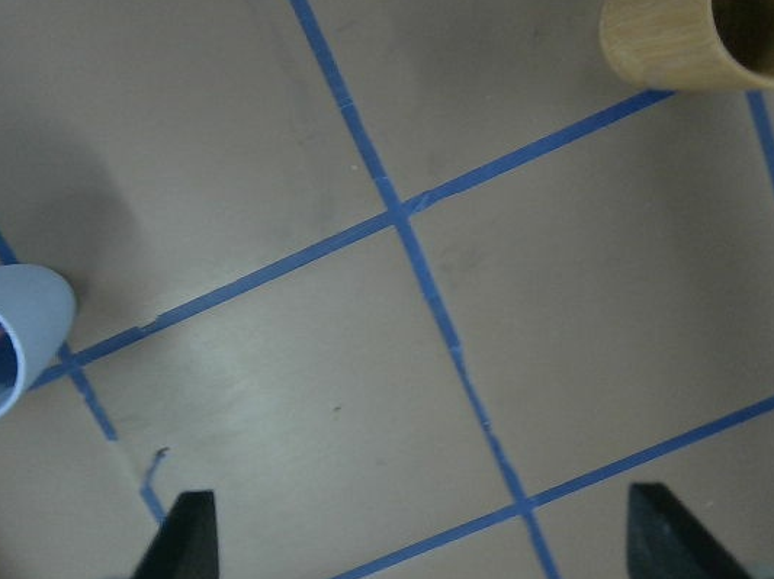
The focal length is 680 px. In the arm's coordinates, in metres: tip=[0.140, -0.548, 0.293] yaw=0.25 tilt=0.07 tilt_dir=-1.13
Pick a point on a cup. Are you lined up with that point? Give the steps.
Cup: at (26, 301)
Where the gripper would land: (380, 265)
Offset right in the image ~ -0.200 m
Offset up in the image ~ -0.003 m
Image right, in the arm's axes = (cos(yaw), sin(yaw)) = (cos(0.25), sin(0.25)) = (0.969, 0.247)
Image up, in the arm's axes = (-sin(yaw), cos(yaw)) = (-0.247, 0.969)
Move = offset right * image right + offset up * image up = -0.200 * (0.969, 0.247) + (-0.003) * (-0.247, 0.969) = (-0.193, -0.052) m
New position = tip + move = (0.140, -0.548) + (-0.193, -0.052) = (-0.053, -0.600) m
Length of the move = sqrt((-0.193)**2 + (-0.052)**2) = 0.200 m
Lined up (within 0.02 m)? 0.200 >= 0.02, so no
